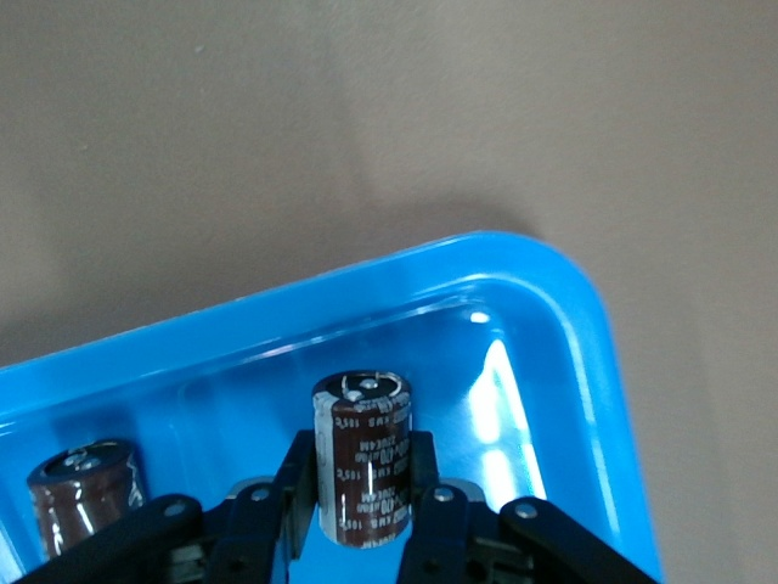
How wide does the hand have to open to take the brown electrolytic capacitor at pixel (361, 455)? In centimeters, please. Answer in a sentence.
Width-wise, the brown electrolytic capacitor at pixel (361, 455) comes in at 2.7 cm.
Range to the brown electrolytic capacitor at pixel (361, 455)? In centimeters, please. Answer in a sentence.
Seen from the camera, the brown electrolytic capacitor at pixel (361, 455) lies at a depth of 13.3 cm.
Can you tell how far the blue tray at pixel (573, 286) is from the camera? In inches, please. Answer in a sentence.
The distance between the lens and the blue tray at pixel (573, 286) is 5.0 in.
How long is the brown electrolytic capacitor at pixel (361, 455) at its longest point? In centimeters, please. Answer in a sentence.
At full length, the brown electrolytic capacitor at pixel (361, 455) measures close to 5.2 cm.
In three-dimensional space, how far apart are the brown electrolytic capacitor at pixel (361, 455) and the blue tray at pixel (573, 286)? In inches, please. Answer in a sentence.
The estimated distance from the blue tray at pixel (573, 286) to the brown electrolytic capacitor at pixel (361, 455) is 3.0 in.
